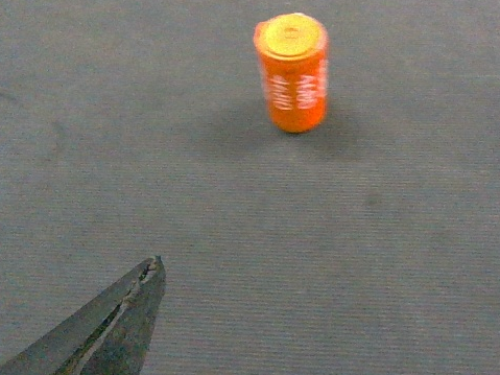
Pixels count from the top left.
[request] need width of the orange cap @ x=291, y=72
Reply in plain English.
[reply] About 43mm across.
[request] Along whichever side is longest, how long is the orange cap @ x=291, y=72? Reply in plain English.
[reply] I'd say 84mm.
